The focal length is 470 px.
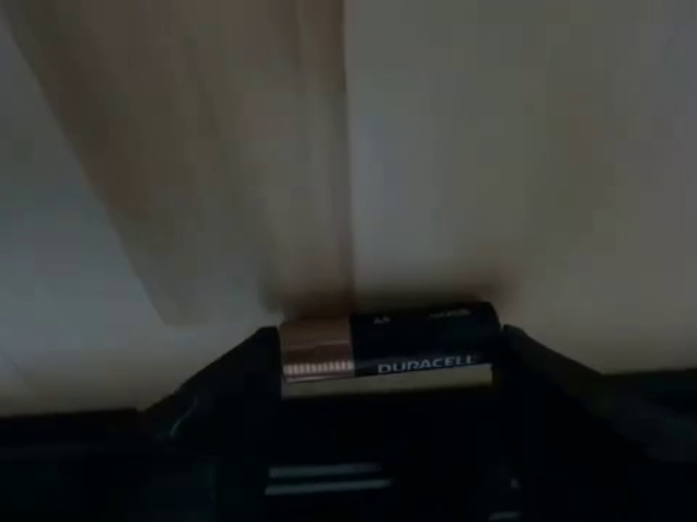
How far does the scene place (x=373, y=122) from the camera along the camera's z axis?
7.5 cm

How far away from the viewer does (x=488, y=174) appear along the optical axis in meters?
0.083

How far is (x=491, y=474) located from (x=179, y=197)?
11.0 cm

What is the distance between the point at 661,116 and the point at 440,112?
3.6 cm

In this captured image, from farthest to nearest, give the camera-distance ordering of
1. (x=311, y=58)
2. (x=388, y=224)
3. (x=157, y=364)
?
(x=157, y=364) > (x=388, y=224) > (x=311, y=58)

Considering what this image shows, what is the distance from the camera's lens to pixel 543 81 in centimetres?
7.1

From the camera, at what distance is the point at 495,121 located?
0.248ft

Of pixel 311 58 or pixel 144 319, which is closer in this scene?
pixel 311 58

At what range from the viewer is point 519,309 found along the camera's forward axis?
111mm

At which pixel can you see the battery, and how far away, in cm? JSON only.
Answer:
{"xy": [310, 357], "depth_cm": 9.9}

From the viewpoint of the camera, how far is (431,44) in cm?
6.7

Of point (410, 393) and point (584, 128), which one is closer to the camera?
point (584, 128)

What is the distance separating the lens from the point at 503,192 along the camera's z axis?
86 mm

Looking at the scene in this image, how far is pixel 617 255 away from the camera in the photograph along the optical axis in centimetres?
9.9

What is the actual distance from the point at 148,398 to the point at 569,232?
4.65 inches

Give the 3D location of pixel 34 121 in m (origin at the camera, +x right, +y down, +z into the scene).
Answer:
(-0.049, -0.022, 0.072)

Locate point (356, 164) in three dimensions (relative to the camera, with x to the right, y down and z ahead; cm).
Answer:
(0.1, -1.6, 8.0)

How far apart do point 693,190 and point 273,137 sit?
77 millimetres
